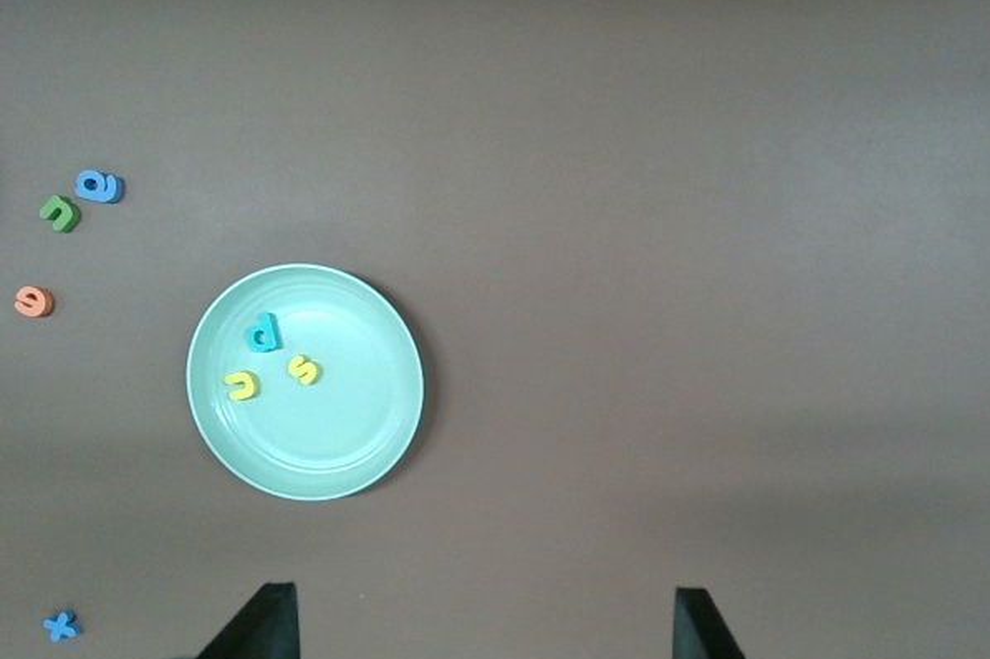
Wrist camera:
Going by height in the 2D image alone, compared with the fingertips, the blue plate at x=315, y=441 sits higher.
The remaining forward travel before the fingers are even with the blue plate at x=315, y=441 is 388 mm.
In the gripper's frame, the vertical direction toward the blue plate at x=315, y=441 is down.
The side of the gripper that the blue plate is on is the left.
